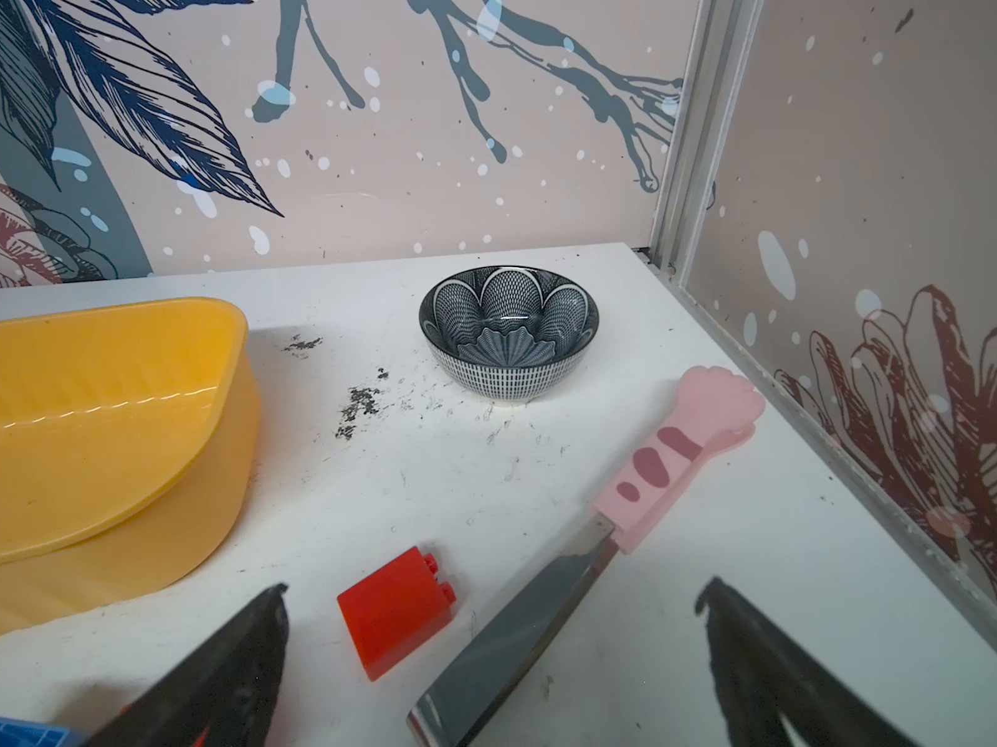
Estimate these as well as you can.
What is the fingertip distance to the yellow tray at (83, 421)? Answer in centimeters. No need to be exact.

That's about 32 cm.

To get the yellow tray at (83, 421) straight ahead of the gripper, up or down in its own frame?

Shift down.

